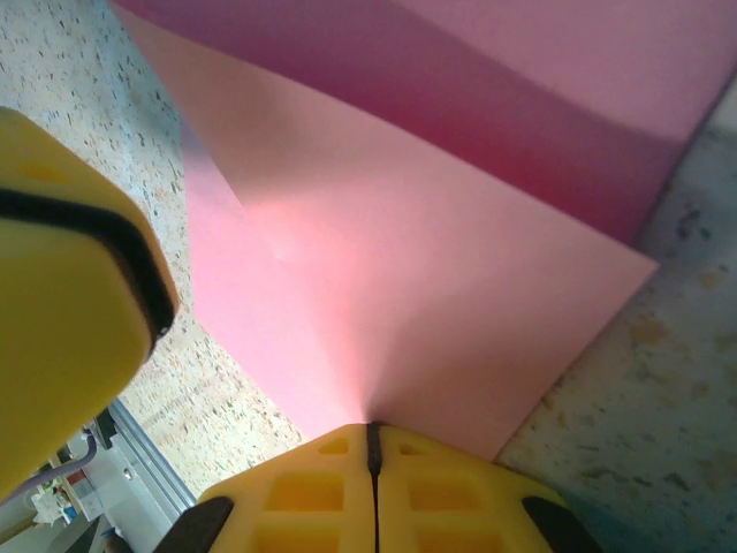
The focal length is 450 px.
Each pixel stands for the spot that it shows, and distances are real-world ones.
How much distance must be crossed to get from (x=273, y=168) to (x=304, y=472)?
0.174ft

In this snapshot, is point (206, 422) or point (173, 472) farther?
point (173, 472)

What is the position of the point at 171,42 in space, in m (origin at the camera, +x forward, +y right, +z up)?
(0.089, -0.040, 0.048)

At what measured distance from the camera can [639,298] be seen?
4.9 cm

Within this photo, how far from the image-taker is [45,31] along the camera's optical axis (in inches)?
5.60

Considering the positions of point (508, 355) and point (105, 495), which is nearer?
point (508, 355)

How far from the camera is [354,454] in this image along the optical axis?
7.5 centimetres

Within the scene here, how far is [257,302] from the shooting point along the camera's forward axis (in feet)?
0.355

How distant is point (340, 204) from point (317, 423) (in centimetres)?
6.0

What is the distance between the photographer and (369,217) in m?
0.070

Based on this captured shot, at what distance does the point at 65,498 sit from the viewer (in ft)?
6.593

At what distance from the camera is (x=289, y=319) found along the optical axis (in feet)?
0.329

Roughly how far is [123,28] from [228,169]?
4.7cm

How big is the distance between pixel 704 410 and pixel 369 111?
5.5cm

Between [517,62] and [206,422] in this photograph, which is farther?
[206,422]

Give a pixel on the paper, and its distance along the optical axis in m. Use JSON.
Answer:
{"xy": [438, 288], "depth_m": 0.066}

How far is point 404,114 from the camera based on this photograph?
6.0cm

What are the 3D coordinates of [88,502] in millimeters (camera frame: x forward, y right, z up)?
(679, -429, -337)
